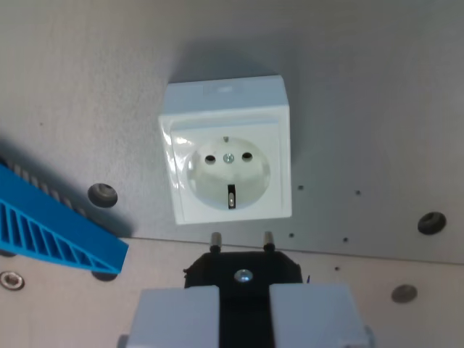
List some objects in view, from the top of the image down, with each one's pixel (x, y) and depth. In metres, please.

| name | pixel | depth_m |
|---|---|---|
| white power socket | [226, 143] | 0.214 |
| blue plastic part | [32, 224] | 0.250 |

